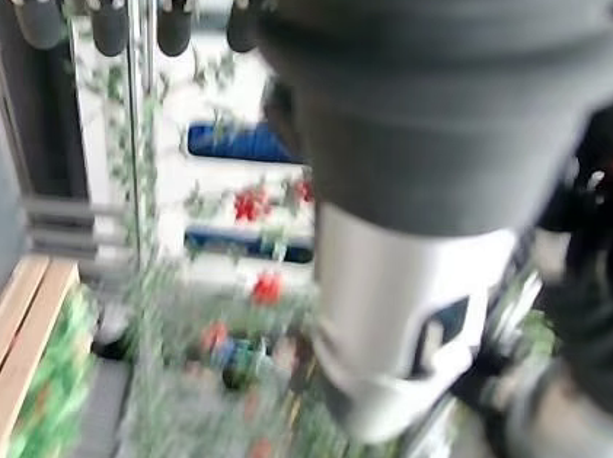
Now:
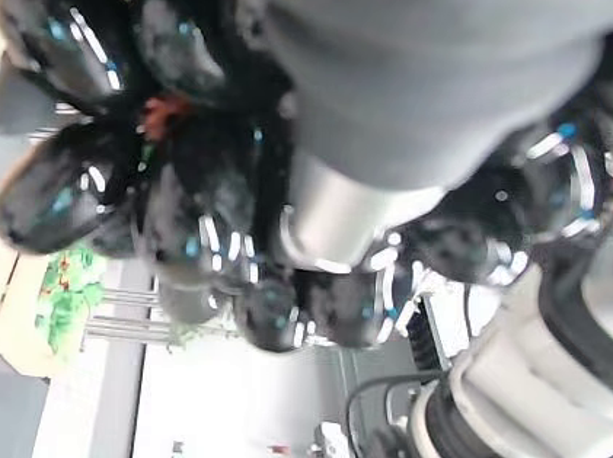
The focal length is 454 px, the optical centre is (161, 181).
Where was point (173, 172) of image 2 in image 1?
moved
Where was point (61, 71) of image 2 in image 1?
moved
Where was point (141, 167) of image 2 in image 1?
moved
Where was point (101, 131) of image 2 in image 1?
moved
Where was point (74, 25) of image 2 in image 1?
moved
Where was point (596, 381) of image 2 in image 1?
out of view
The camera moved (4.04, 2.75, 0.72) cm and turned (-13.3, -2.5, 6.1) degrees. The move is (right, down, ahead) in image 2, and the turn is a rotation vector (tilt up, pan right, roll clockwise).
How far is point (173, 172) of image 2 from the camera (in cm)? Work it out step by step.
In image 1: it moved, so can't triangulate
Depth ≈ 9.9 cm
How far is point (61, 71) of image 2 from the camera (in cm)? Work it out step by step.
In image 1: it moved, so can't triangulate
Depth ≈ 9.4 cm
